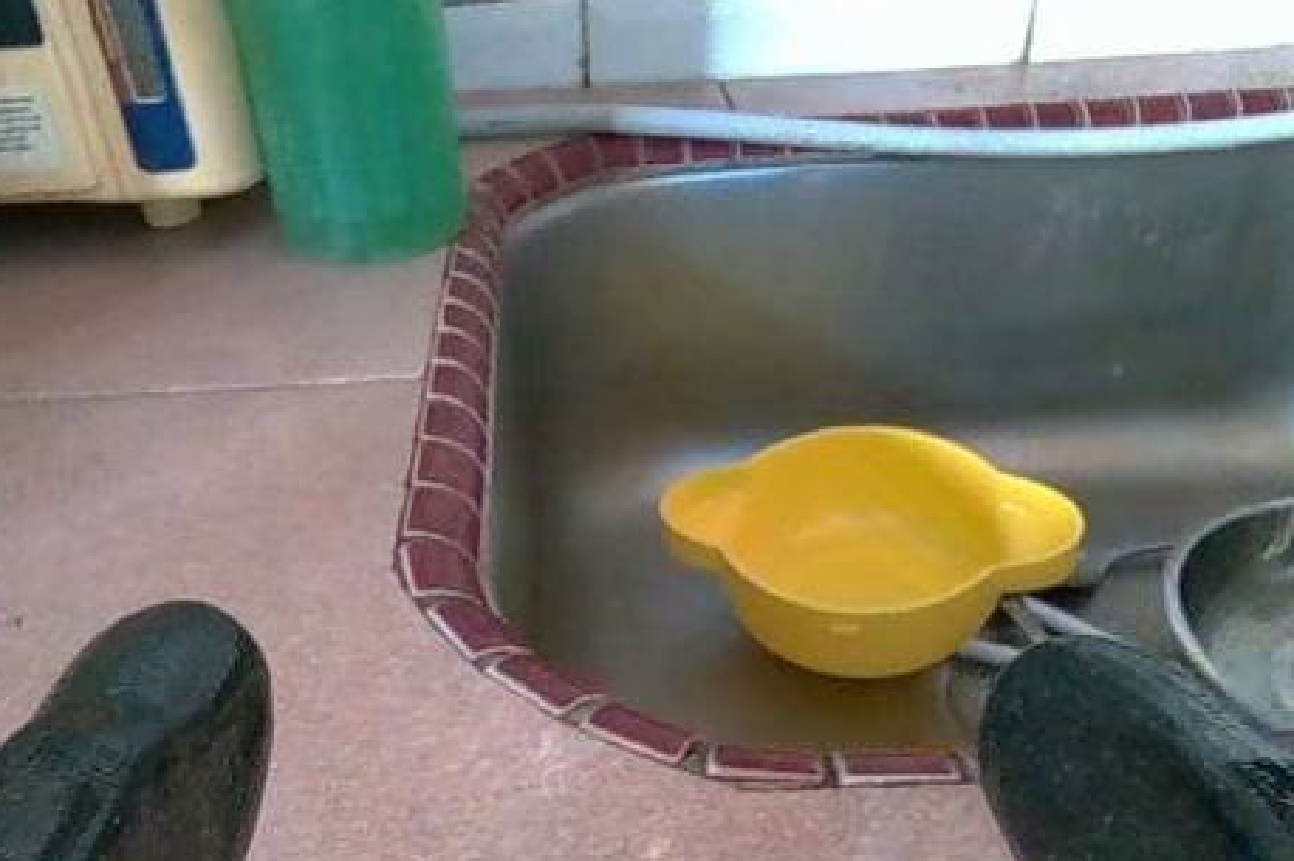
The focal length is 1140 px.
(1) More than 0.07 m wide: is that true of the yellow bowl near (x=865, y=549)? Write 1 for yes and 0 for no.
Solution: 1
